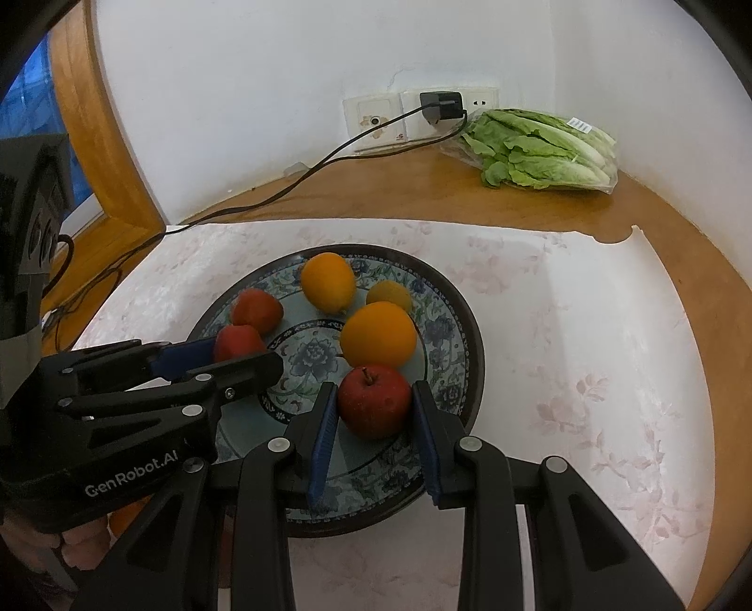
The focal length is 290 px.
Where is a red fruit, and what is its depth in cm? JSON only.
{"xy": [374, 397], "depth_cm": 10.6}
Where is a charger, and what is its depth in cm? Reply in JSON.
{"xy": [445, 102], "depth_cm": 30.4}
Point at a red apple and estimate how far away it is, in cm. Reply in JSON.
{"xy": [236, 340], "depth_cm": 13.4}
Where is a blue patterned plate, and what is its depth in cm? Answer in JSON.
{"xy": [374, 478], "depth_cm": 10.7}
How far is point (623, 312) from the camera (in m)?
0.140
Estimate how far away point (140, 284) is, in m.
0.267
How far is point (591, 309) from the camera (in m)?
0.147
